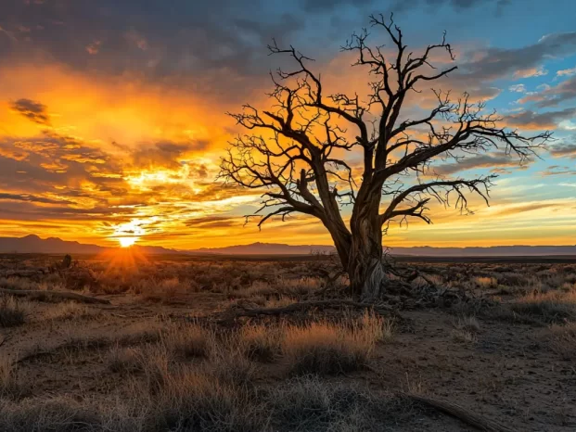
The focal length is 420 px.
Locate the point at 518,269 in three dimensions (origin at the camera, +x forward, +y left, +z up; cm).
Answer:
(3966, -2137, -495)

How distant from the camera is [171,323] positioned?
34.6ft

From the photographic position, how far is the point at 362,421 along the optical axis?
16.2ft

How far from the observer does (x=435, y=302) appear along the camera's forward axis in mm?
14195

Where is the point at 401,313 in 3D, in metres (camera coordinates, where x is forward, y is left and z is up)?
(12.77, -3.39, -2.94)

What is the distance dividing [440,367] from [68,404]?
5.98 meters

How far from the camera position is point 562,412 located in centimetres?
565

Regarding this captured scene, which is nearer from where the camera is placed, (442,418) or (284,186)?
(442,418)

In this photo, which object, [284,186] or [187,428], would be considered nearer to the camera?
[187,428]

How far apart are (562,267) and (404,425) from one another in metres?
43.9

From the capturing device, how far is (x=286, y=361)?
7.51 metres

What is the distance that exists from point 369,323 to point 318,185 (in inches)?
241

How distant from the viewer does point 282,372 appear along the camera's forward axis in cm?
703

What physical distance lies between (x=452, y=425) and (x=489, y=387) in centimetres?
189

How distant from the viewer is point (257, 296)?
17759 millimetres

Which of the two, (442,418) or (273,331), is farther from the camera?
(273,331)

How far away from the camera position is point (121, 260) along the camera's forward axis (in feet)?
167

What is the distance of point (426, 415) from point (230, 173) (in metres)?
11.6

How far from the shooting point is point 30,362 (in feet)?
26.1

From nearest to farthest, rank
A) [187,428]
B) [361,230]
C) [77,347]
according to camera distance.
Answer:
[187,428] → [77,347] → [361,230]

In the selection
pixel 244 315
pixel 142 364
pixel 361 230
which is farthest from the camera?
pixel 361 230

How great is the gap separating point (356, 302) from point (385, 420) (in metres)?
7.18

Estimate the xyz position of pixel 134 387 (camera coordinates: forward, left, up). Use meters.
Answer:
(5.98, 2.19, -2.44)
